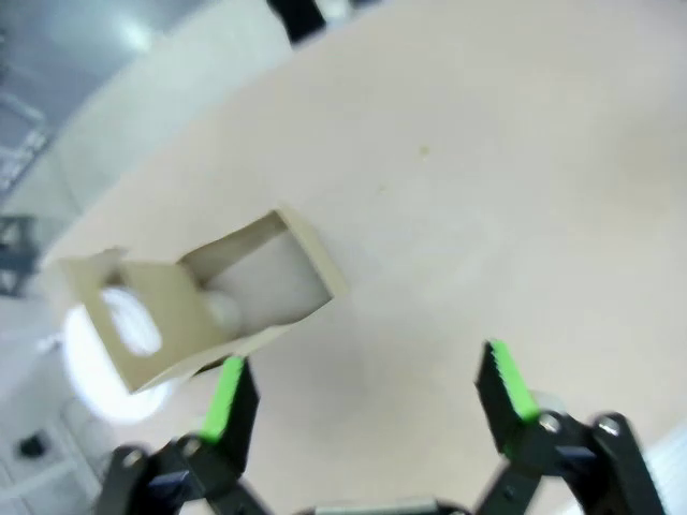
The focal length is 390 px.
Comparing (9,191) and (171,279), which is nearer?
(171,279)

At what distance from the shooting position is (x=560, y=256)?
1.139ft

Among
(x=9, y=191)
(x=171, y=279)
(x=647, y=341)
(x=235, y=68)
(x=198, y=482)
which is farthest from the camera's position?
(x=9, y=191)

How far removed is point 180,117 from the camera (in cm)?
142.2

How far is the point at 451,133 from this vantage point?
1.192 feet

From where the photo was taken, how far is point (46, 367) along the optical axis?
1459mm

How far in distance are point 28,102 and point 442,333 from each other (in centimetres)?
247.2

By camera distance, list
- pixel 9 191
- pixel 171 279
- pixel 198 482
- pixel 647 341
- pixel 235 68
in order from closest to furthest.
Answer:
1. pixel 198 482
2. pixel 171 279
3. pixel 647 341
4. pixel 235 68
5. pixel 9 191

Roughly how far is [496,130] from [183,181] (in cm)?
33.9

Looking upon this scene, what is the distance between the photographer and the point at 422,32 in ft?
1.207

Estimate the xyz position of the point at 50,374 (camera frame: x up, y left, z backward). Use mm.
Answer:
(-542, 1417, -1455)

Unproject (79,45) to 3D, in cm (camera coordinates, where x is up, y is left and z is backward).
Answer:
(119.7, 144.9, -154.6)

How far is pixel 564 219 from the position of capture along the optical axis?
1.138ft

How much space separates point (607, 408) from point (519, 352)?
135mm

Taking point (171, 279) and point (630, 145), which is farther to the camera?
point (630, 145)

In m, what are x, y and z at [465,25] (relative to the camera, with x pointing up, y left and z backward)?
(0.264, -0.135, -0.361)

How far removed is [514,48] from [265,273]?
1.192 feet

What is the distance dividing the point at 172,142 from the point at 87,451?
1.778m

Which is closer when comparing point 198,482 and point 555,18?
point 198,482

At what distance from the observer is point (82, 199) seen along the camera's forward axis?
1499 mm

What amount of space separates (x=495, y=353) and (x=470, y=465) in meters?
0.309

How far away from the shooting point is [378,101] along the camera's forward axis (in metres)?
0.374

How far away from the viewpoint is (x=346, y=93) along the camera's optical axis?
0.379 metres
